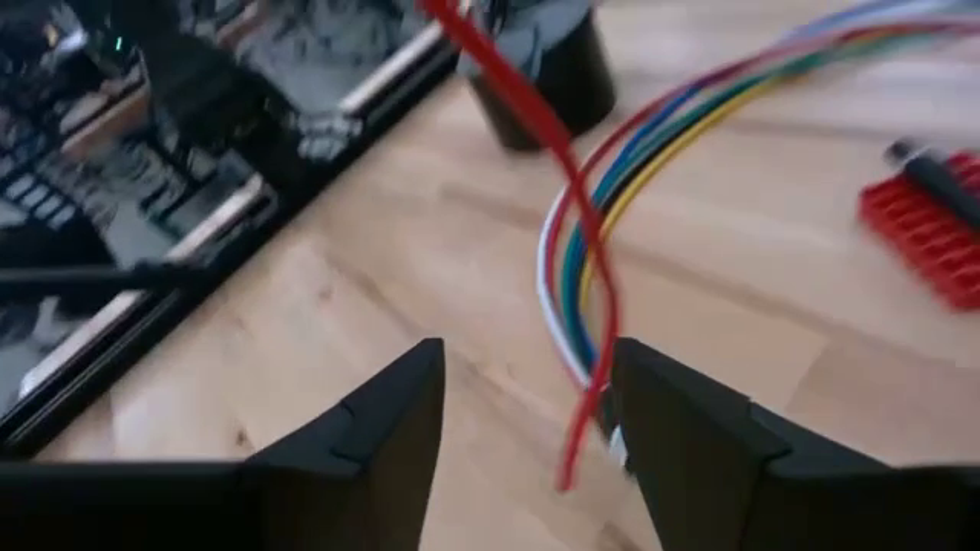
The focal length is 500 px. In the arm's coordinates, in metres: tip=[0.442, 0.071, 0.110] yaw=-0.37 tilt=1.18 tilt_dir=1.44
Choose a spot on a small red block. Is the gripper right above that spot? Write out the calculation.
Small red block: pixel (937, 244)
Where the gripper would land: (675, 516)
Offset right in the image: about 0.123 m
Offset up in the image: about 0.079 m
Image right, in the arm's axes = (cos(yaw), sin(yaw)) = (cos(-0.37), sin(-0.37)) = (0.932, -0.362)
Image up, in the arm's axes = (-sin(yaw), cos(yaw)) = (0.362, 0.932)
Move = offset right * image right + offset up * image up = 0.123 * (0.932, -0.362) + 0.079 * (0.362, 0.932) = (0.143, 0.029) m
New position = tip + move = (0.442, 0.071) + (0.143, 0.029) = (0.585, 0.100) m
Distance to move = sqrt(0.143^2 + 0.029^2) = 0.146 m
Lined up (within 0.02 m)? 0.146 >= 0.02, so no
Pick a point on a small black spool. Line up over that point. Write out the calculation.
Small black spool: pixel (562, 66)
Where the gripper would land: (675, 516)
Offset right in the image: about 0.006 m, after correcting for the viewing angle (in raw pixels, the point is left of the landing spot)
Offset up in the image: about 0.270 m
Image right, in the arm's axes = (cos(yaw), sin(yaw)) = (cos(-0.37), sin(-0.37)) = (0.932, -0.362)
Image up, in the arm's axes = (-sin(yaw), cos(yaw)) = (0.362, 0.932)
Move = offset right * image right + offset up * image up = 0.006 * (0.932, -0.362) + 0.270 * (0.362, 0.932) = (0.103, 0.249) m
New position = tip + move = (0.442, 0.071) + (0.103, 0.249) = (0.545, 0.320) m
Distance to move = sqrt(0.103^2 + 0.249^2) = 0.269 m
Lined up before moving (within 0.02 m)? 0.269 >= 0.02, so no
